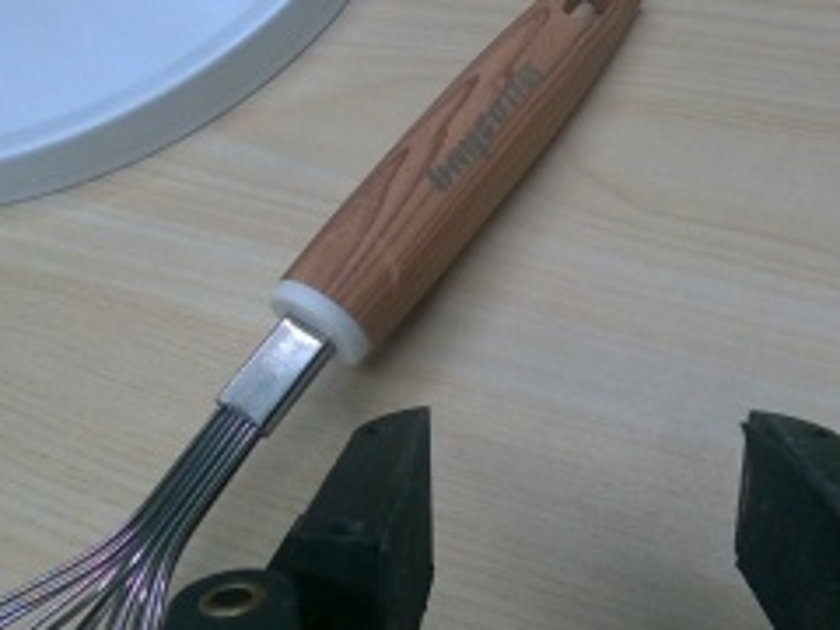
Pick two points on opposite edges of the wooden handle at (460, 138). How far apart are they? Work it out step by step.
Real span ≈ 2.2 cm
Edge pixels: (427, 110), (512, 183)
Span in pixels = √((512 - 427)² + (183 - 110)²) = 112 px
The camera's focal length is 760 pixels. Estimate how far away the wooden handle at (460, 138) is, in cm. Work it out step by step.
Distance = focal length · real span / span in pixels = 760 · 2.2 / 112 = 14.9 cm
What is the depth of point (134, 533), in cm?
11.5
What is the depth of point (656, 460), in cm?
13.6
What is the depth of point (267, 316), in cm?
16.2
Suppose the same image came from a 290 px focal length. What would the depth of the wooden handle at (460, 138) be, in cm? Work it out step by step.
Distance = focal length · real span / span in pixels = 290 · 2.2 / 112 = 5.7 cm
